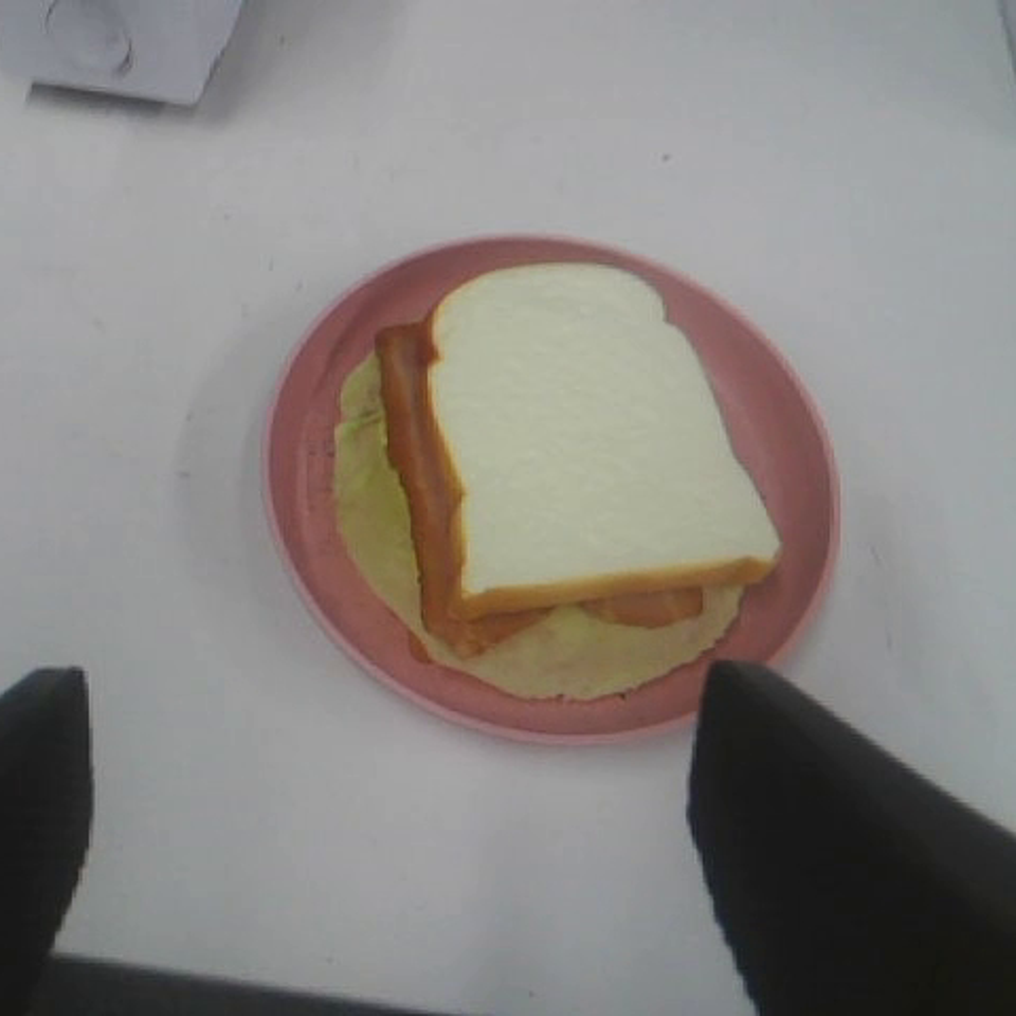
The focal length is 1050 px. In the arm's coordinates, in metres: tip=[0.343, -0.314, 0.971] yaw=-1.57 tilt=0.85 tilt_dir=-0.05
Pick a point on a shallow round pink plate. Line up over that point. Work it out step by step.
Shallow round pink plate: pixel (771, 422)
Going straight down, the gripper lands at: (333, 921)
Error right in the picture ≈ 0.163 m
Error up in the picture ≈ 0.174 m
Picture right, in the arm's axes = (cos(yaw), sin(yaw)) = (cos(-1.57), sin(-1.57)) = (0.001, -1.000)
Picture up, in the arm's axes = (-sin(yaw), cos(yaw)) = (1.000, 0.001)
Move = error right · picture right + error up · picture up = 0.163 · (0.001, -1.000) + 0.174 · (1.000, 0.001) = (0.174, -0.163) m
New position = tip + move = (0.343, -0.314) + (0.174, -0.163) = (0.517, -0.477) m
Distance to move = √(0.174² + (-0.163)²) = 0.238 m
Lined up before the move (within 0.02 m)? 0.238 ≥ 0.02, so no
